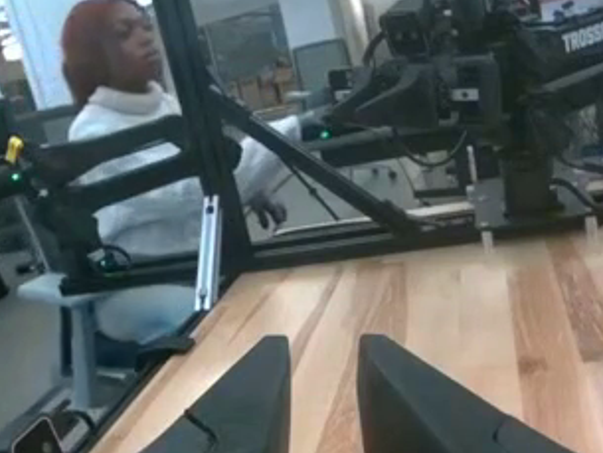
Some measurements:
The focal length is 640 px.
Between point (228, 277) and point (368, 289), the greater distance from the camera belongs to point (228, 277).
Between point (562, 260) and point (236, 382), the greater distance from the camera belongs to point (562, 260).
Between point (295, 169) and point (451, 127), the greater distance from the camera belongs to point (295, 169).
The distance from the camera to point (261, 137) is 78.4 centimetres.
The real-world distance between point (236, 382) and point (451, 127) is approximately 53.2 centimetres.
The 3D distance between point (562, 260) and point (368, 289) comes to 19.2 centimetres.
